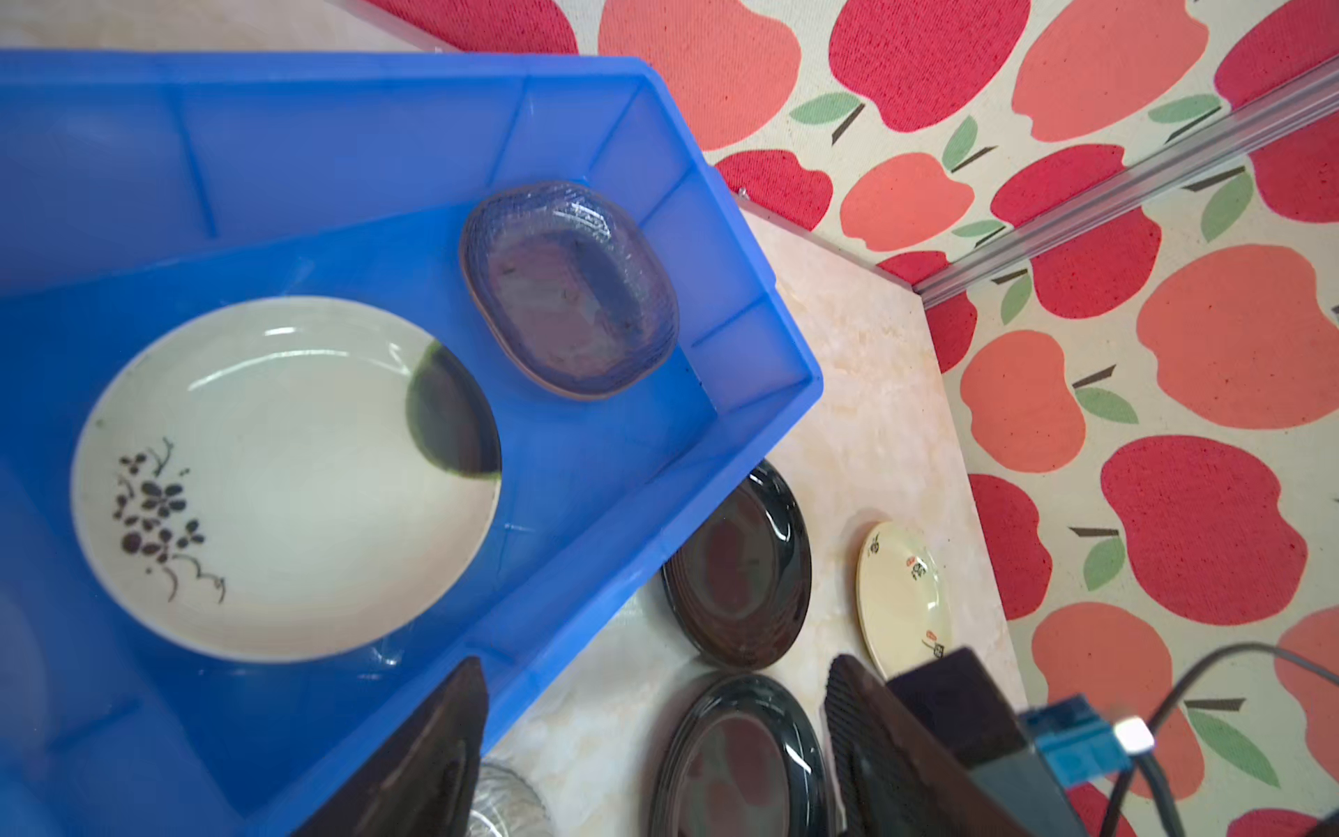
Operator: Turning the image 90 degrees clockwise, in which half would the cream plate at pixel <903, 593> land, top or bottom?
Robot: bottom
Operator: If the left and right halves of the photo were swapped, would the part of the cream plate at pixel <903, 593> end up in the left half?
Robot: yes
